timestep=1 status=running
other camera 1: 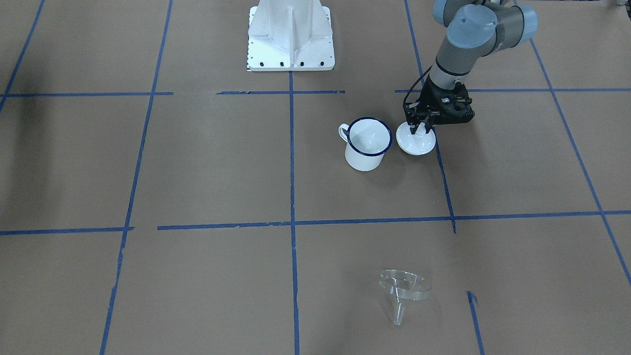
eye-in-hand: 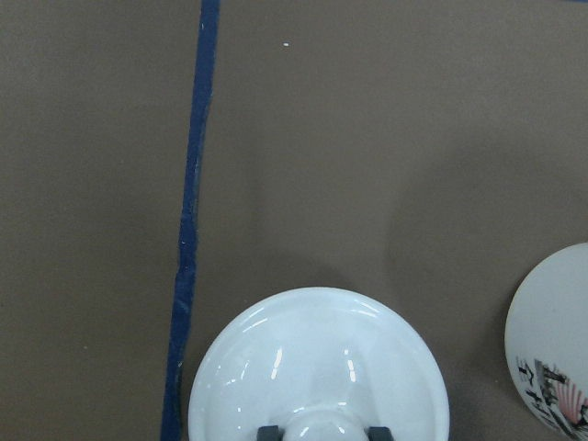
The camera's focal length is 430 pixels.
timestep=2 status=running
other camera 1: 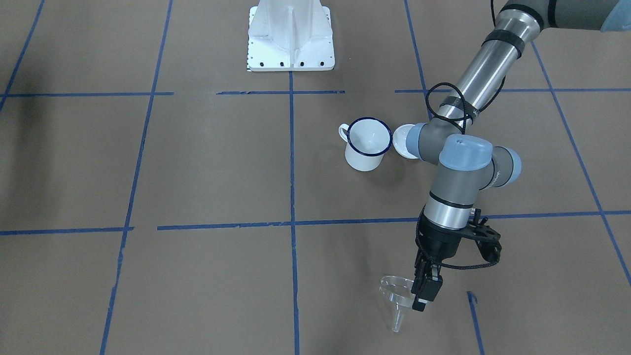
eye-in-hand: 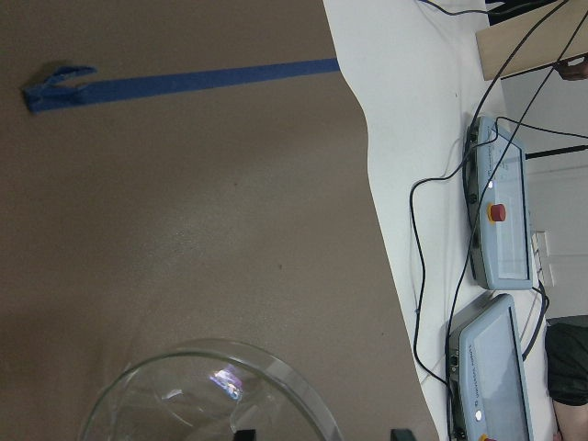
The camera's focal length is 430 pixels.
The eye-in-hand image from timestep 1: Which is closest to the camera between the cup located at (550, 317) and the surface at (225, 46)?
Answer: cup located at (550, 317)
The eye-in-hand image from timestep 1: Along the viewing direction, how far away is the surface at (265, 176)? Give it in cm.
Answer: 21.4
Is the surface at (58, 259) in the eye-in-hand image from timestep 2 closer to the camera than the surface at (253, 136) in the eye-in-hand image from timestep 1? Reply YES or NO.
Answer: YES
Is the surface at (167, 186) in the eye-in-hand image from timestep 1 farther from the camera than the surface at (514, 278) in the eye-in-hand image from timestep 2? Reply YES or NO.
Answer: NO
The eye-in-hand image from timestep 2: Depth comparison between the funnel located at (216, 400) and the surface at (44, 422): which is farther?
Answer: funnel located at (216, 400)
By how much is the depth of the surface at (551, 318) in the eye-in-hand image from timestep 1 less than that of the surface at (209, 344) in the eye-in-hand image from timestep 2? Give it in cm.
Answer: 5.1
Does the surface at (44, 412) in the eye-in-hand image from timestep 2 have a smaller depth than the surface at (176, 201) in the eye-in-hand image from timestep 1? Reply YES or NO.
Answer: YES
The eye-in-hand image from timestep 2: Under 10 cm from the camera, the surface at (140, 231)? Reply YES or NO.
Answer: NO
